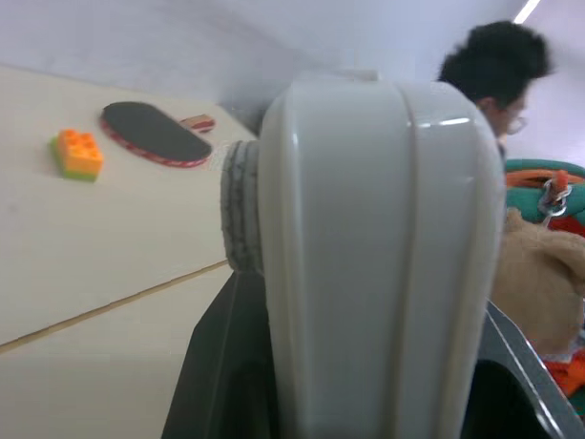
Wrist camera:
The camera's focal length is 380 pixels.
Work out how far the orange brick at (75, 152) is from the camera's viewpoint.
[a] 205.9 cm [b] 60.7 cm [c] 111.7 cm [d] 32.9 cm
[d] 32.9 cm
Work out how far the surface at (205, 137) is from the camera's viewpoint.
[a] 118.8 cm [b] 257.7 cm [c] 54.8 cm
[c] 54.8 cm
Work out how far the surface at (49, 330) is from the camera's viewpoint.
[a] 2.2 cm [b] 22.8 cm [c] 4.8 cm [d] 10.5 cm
[b] 22.8 cm
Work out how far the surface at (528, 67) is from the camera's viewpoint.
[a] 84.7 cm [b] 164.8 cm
[a] 84.7 cm
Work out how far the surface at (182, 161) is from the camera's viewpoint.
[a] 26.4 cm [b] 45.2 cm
[b] 45.2 cm
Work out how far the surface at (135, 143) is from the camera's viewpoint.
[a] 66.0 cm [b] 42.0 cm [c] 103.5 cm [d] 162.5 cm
[b] 42.0 cm
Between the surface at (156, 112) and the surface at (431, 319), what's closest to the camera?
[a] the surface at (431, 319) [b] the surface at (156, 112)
[a] the surface at (431, 319)
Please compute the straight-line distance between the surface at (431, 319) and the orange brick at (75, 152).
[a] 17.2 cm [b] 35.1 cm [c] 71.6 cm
[b] 35.1 cm
